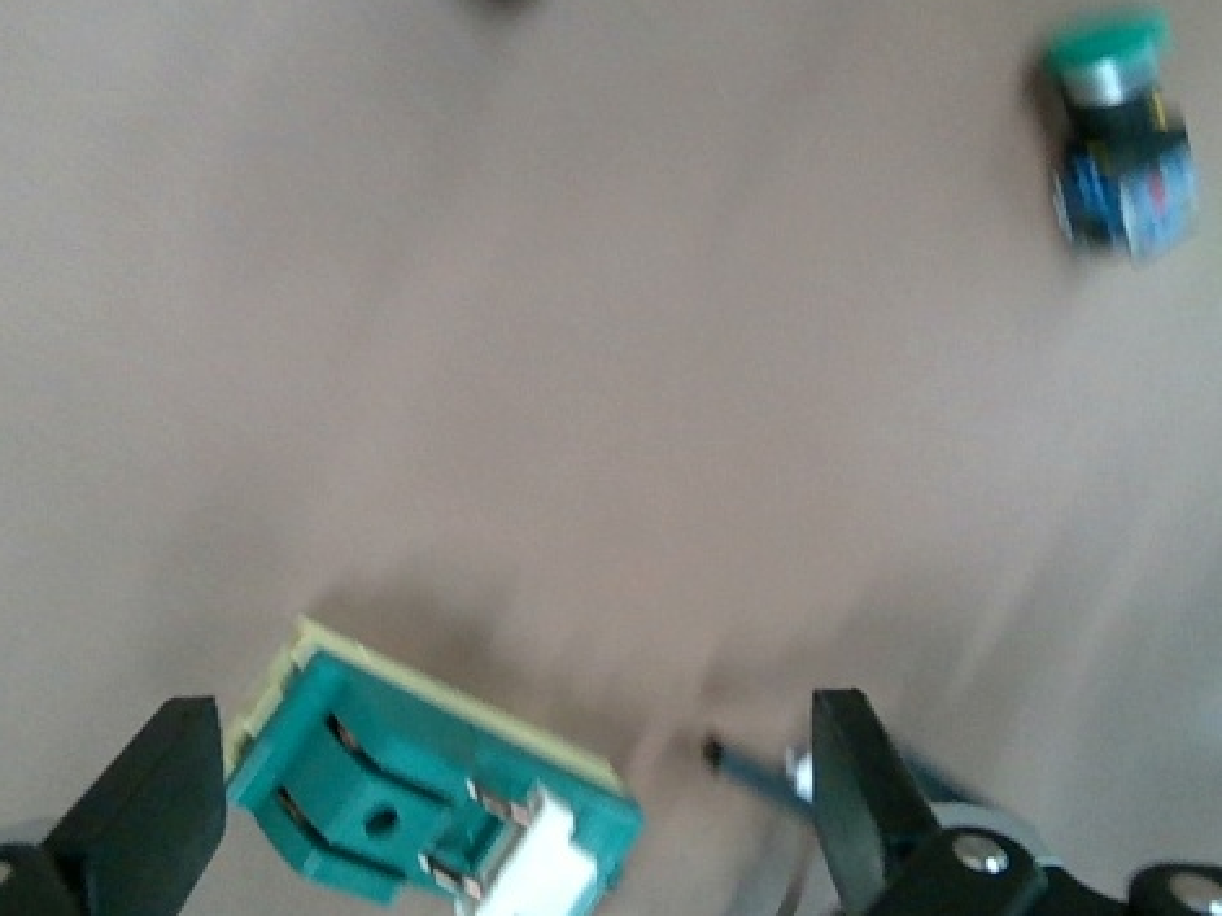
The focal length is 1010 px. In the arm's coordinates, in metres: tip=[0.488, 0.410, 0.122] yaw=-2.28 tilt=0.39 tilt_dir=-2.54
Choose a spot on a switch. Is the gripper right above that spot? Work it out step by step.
Switch: pixel (431, 808)
Going straight down, the gripper lands at: (373, 472)
Offset right in the picture ≈ 0.002 m
Offset up in the picture ≈ -0.076 m
Picture right, in the arm's axes = (cos(yaw), sin(yaw)) = (cos(-2.28), sin(-2.28)) = (-0.651, -0.759)
Picture up, in the arm's axes = (-sin(yaw), cos(yaw)) = (0.759, -0.651)
Move = offset right × picture right + offset up × picture up = 0.002 × (-0.651, -0.759) + (-0.076) × (0.759, -0.651) = (-0.059, 0.048) m
Target = tip + move = (0.488, 0.410) + (-0.059, 0.048) = (0.429, 0.458) m
Distance to move = √((-0.059)² + 0.048²) = 0.076 m
Lined up (within 0.02 m)? 0.076 ≥ 0.02, so no
